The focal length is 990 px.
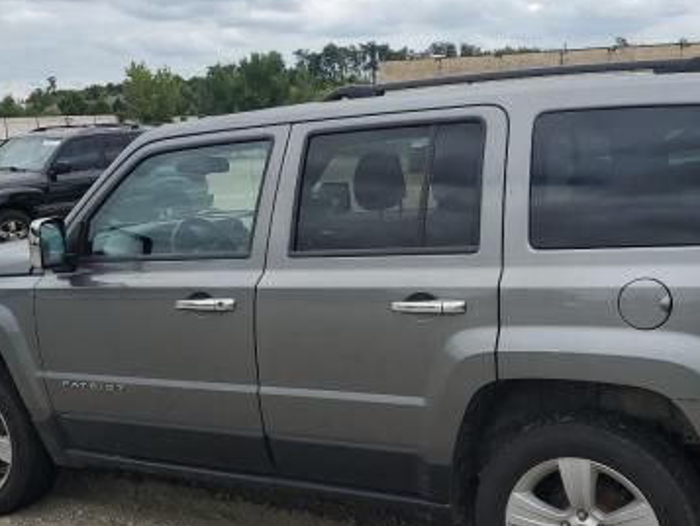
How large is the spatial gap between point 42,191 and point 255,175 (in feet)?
34.9

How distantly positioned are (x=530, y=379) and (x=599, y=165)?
725 millimetres

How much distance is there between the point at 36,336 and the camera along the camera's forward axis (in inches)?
173

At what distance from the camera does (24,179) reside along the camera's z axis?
13.8m

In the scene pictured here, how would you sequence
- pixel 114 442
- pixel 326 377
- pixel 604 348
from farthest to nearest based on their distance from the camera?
pixel 114 442 → pixel 326 377 → pixel 604 348

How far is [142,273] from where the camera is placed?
13.4ft

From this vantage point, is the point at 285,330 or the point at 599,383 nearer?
the point at 599,383

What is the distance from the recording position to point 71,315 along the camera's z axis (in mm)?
4266

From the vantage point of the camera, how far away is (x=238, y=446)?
3.90 metres

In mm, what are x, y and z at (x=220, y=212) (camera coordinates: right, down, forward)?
(-518, -198, 4035)

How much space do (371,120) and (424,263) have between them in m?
0.61

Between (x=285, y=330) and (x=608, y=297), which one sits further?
(x=285, y=330)

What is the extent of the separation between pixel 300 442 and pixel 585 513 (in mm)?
1121

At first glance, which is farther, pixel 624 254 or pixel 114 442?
pixel 114 442

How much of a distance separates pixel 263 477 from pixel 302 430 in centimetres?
34

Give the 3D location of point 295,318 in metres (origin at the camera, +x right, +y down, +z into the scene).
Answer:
(-0.20, 0.21, 3.64)

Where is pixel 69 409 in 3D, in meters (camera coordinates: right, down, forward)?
(-1.22, 0.64, 4.36)

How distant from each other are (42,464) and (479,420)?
2285 mm

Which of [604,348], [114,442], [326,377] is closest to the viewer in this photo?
[604,348]

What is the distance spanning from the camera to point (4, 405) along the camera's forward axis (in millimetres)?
4555

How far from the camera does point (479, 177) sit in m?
3.35

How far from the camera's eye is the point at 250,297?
3748 millimetres

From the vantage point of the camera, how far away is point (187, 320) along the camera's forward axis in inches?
154
